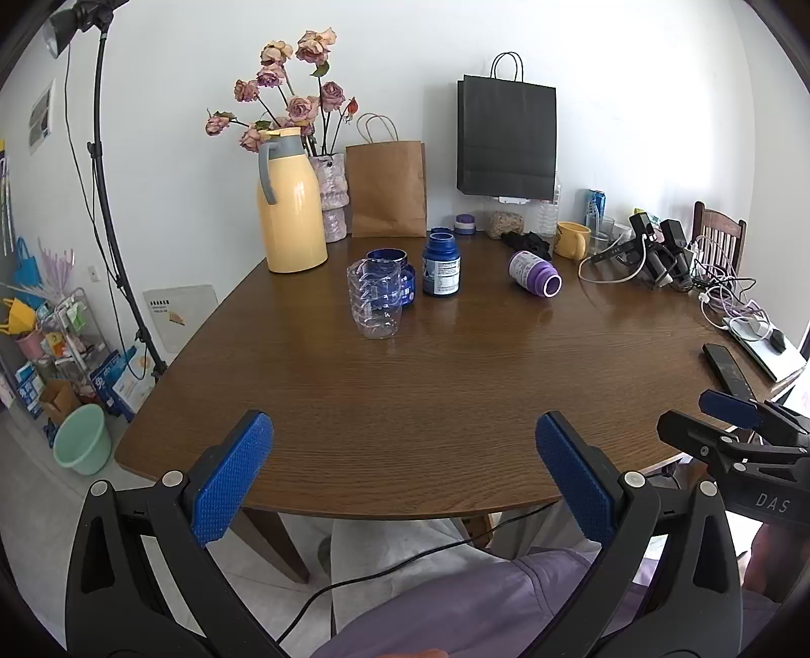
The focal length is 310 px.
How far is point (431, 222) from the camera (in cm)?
87.4
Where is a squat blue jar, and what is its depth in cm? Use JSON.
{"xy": [400, 276], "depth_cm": 42.1}
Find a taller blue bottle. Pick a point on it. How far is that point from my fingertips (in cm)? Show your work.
Where the fingertips would meet: pixel (401, 403), depth ≈ 13.1 cm
Taller blue bottle: pixel (442, 266), depth ≈ 48.8 cm
Ahead = object depth - fingertip depth = 48.8 - 13.1 = 35.7 cm
Right of the fingertips ≈ 6.4 cm
Down from the fingertips ≈ -12.2 cm
Total distance = √(ahead² + right² + down²) = √(35.7² + 6.4² + (-12.2)²) = 38.3 cm
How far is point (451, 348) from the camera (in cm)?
40.1
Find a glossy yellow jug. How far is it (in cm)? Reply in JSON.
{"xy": [290, 203], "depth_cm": 55.9}
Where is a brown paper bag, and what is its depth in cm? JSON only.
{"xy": [388, 190], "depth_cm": 77.0}
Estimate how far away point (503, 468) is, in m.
0.25
